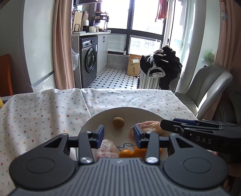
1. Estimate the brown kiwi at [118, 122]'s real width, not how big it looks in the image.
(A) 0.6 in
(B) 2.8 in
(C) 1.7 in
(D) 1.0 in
(D)
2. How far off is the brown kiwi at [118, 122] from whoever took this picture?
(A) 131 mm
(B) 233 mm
(B)
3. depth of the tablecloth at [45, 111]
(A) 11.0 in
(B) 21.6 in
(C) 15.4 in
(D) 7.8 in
(A)
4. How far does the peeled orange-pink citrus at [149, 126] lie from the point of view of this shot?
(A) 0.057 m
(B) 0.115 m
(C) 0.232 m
(C)
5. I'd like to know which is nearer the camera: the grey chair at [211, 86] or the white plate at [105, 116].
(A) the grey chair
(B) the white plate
(B)
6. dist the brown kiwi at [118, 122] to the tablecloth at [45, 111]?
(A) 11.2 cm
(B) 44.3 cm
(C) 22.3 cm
(C)
